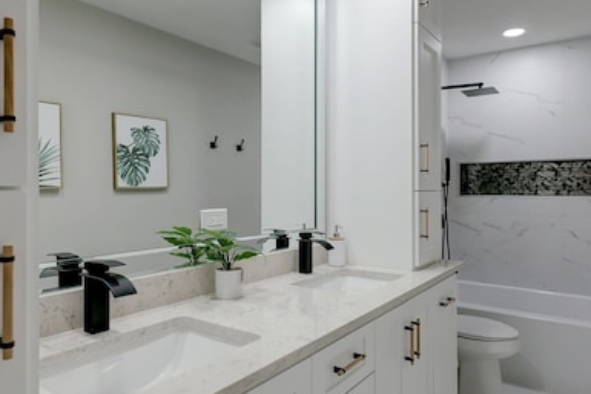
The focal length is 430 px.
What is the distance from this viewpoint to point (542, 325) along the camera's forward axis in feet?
9.45

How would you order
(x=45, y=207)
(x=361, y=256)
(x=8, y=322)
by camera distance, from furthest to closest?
(x=361, y=256) → (x=45, y=207) → (x=8, y=322)

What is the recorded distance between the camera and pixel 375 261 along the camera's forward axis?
83.6 inches

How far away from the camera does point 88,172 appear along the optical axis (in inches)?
52.1

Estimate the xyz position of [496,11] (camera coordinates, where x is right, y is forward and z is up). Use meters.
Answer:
(1.36, 2.88, 1.26)

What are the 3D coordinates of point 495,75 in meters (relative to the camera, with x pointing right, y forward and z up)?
(1.78, 3.82, 1.09)

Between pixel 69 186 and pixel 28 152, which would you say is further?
pixel 69 186

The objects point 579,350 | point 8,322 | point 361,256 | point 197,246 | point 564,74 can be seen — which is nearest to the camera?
point 8,322

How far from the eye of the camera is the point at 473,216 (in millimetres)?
3968

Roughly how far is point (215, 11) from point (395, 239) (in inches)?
51.4

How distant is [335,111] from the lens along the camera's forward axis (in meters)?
2.24

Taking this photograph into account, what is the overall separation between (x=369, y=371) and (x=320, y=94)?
4.61ft

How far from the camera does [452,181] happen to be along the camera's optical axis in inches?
159

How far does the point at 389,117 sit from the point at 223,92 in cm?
80

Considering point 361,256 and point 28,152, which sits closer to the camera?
point 28,152

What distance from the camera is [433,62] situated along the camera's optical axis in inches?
86.8

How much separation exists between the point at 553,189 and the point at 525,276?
78 centimetres

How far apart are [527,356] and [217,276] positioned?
7.96 feet

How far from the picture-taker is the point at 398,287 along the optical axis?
172cm

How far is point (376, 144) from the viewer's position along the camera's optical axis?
211cm

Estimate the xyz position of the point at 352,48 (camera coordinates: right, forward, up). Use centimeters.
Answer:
(29, 217, 75)

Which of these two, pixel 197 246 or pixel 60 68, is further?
pixel 197 246

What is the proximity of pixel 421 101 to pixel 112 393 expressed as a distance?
169cm
